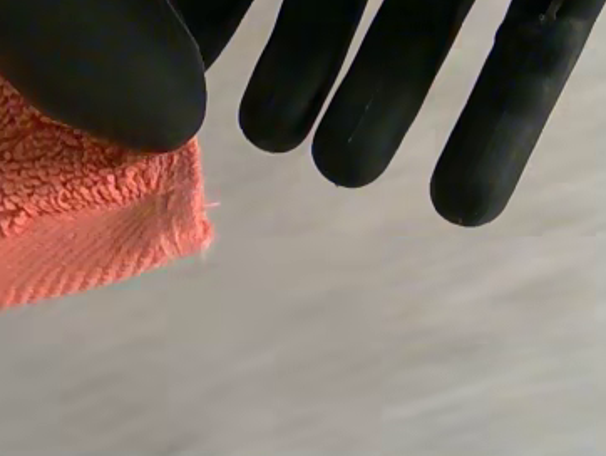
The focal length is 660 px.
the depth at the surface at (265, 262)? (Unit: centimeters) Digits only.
59.6
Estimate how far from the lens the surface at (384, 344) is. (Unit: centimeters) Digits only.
64.4
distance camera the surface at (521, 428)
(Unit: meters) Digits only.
0.705
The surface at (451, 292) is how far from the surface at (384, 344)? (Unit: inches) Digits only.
3.2
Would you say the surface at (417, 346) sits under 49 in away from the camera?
yep
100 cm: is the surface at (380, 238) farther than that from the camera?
nope
